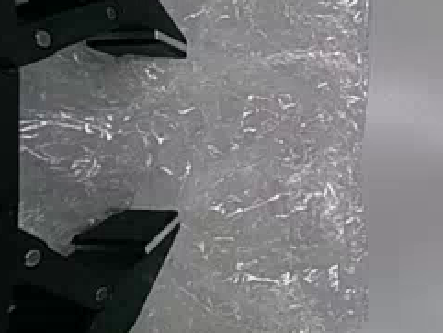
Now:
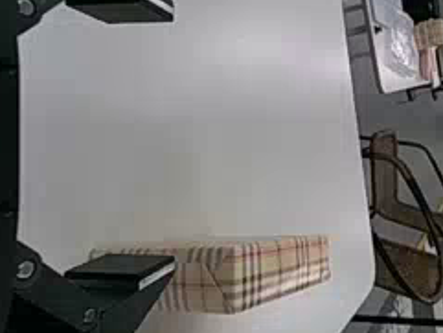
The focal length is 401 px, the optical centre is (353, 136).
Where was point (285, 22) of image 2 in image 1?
[424, 109]
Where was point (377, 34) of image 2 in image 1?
out of view
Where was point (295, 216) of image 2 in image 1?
out of view
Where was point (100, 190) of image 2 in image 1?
out of view
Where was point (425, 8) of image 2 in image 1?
out of view
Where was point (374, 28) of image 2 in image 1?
out of view
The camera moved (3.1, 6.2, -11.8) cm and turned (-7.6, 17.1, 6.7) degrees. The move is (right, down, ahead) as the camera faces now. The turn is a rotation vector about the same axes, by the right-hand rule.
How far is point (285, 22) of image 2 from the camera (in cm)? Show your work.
Same point in image 1: (424, 109)
Lens distortion: small
Corrected for the turn = (424, 109) rotated by (7.6, -17.1, -6.7) degrees = (297, 54)
Parallax in y = 54 − 22 = 32 px
Pixels from centre = 54 − 136 = -82 px
Depth = (focal length × move down − pixels from centre × move ahead) ÷ parallax = (401 × 6.2 − (-82) × (-11.8)) ÷ 32 = (2486.2 − 967.6) ÷ 32 = 1518.6 ÷ 32 = 47.5 cm
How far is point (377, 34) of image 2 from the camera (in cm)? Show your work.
Same point in image 1: out of view, so can't triangulate
Estimated depth ≈ 118.7 cm
